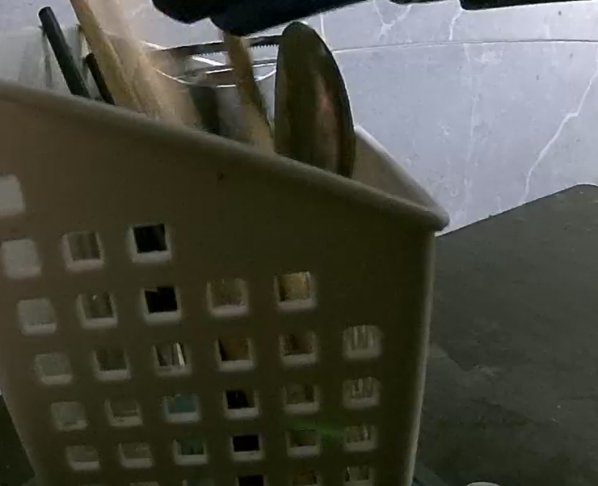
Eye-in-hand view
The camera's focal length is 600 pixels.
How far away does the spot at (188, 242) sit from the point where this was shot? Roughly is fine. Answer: 0.08 metres
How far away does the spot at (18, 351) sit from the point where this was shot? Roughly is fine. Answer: 0.08 metres
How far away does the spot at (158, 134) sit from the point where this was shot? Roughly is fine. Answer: 0.07 metres
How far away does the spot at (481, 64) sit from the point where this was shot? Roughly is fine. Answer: 0.43 metres
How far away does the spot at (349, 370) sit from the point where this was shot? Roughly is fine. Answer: 0.09 metres
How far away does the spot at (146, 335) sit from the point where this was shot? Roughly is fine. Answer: 0.08 metres
